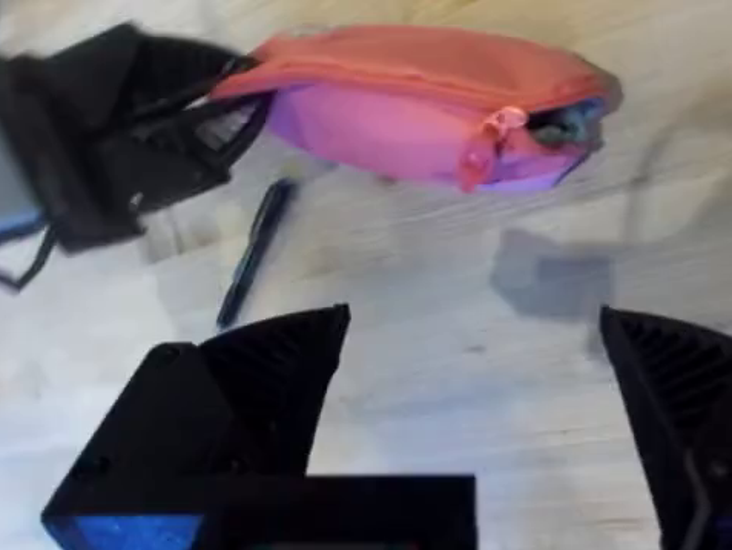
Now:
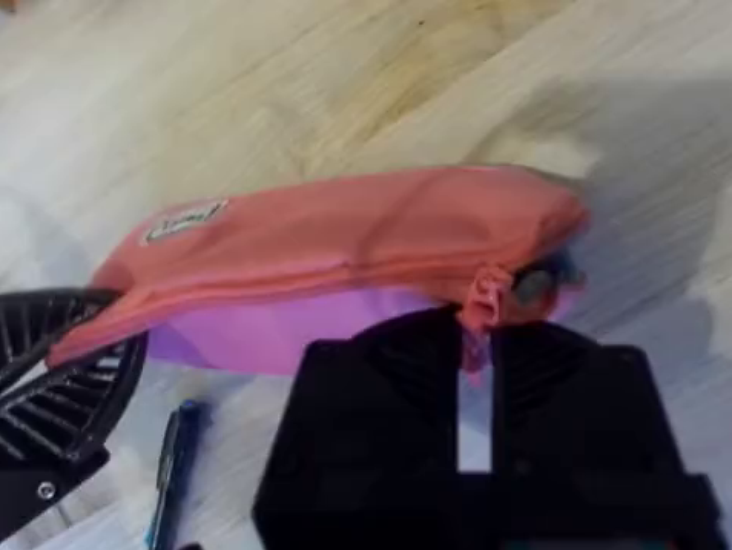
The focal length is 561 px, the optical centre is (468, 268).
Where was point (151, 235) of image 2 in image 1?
[295, 33]
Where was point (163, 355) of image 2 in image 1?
[276, 129]
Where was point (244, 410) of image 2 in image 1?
[321, 195]
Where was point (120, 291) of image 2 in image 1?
[264, 61]
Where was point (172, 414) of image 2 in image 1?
[271, 186]
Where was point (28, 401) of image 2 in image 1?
[196, 119]
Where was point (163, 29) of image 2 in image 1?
out of view
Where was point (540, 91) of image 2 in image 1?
out of view
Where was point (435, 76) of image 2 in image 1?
out of view
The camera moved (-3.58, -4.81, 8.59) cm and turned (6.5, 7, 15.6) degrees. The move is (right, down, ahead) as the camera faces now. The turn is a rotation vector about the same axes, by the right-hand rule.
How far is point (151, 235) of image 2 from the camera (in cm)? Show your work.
In image 1: (295, 33)
Lens distortion: small
With the camera's turn undone = (295, 33) rotated by (-6.5, -7, -15.6) degrees = (175, 158)
Parallax in y = 158 - 235 = -77 px
Pixels from centre = 158 - 268 = -110 px
Depth = (focal length · move down - pixels from centre · move ahead) / parallax = (561 · (-4.81) - (-110) · 8.59) / (-77) = (-2698.41 - (-944.9)) / (-77) = -1753.51 / (-77) = 22.8 cm
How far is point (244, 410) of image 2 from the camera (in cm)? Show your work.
In image 1: (321, 195)
Lens distortion: small
With the camera's turn undone = (321, 195) rotated by (-6.5, -7, -15.6) degrees = (240, 310)
Parallax in y = 310 - 410 = -100 px
Pixels from centre = 310 - 268 = 42 px
Depth = (focal length · move down - pixels from centre · move ahead) / parallax = (561 · (-4.81) - 42 · 8.59) / (-100) = (-2698.41 - 360.78) / (-100) = -3059.19 / (-100) = 30.6 cm
